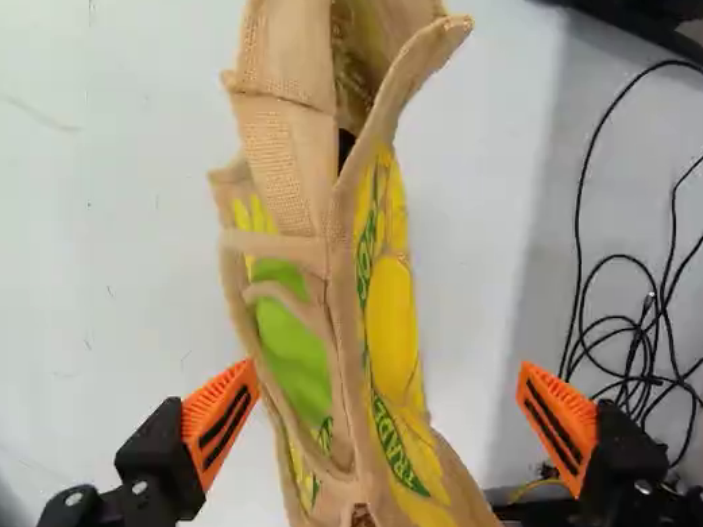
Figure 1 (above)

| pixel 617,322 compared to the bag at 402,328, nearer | the bag at 402,328 |
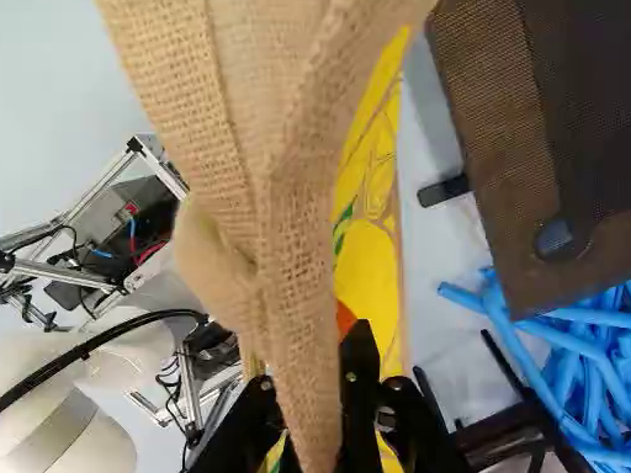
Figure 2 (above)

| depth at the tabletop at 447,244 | 46.0 inches |
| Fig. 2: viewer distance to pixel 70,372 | 13.2 inches |
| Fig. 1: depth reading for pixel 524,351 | 20.9 inches |
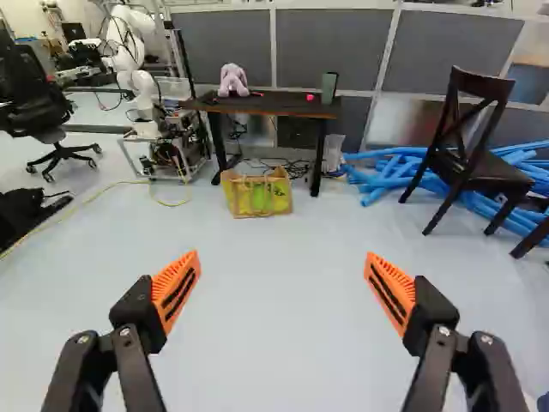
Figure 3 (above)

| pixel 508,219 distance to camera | 54.3 inches |
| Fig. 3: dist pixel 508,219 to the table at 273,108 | 70.8 inches |
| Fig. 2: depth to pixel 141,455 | 58.0 inches |
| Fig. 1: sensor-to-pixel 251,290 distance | 14.7 inches |
